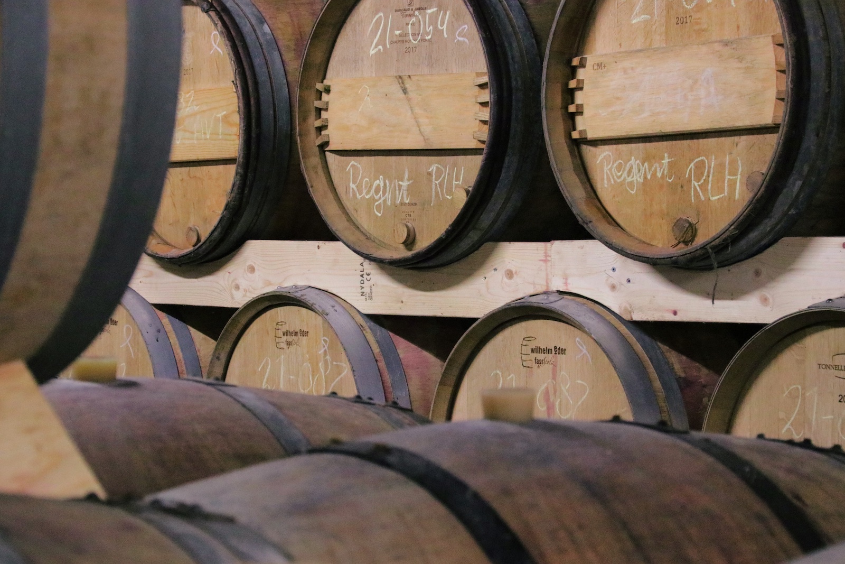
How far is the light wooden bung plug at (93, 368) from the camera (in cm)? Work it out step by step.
Endpoints: (71, 368), (116, 369)
Physical size ≈ 10.4 cm
Size in the image = sqrt((116 - 71)^2 + (369 - 368)^2) = 45 px
Focal length ≈ 1020 px
Depth = focal length * physical size / size in the image = 1020 * 10.4 / 45 = 235.7 cm
